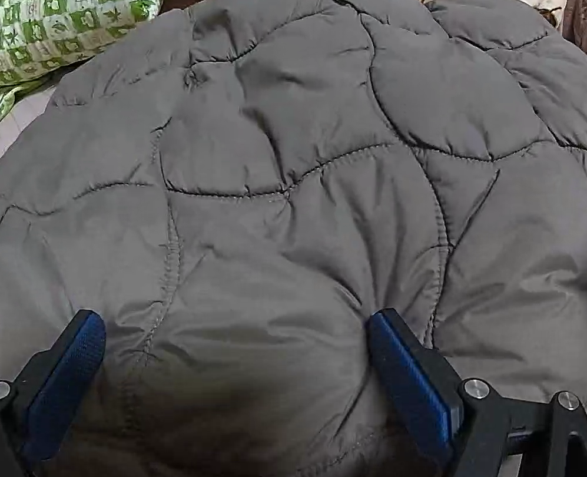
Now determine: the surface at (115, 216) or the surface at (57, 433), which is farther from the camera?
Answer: surface at (115, 216)
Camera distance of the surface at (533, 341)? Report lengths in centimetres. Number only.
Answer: 7.9
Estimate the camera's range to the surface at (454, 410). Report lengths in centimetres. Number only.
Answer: 6.7
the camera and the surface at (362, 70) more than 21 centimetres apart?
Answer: nope
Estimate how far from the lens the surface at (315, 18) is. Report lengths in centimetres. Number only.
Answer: 16.2
